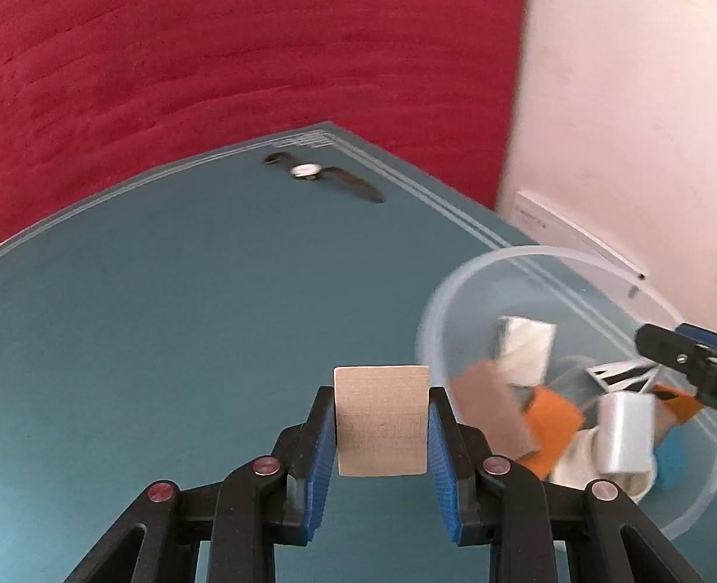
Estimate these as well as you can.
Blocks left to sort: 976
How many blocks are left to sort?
976 blocks

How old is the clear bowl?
The photo can't show how old the bowl is.

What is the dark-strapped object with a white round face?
Watch

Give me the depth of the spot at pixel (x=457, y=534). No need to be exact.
Approx. 6 cm.

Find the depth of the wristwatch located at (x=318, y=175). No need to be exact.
Approx. 40 cm.

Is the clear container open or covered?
Open, with no lid

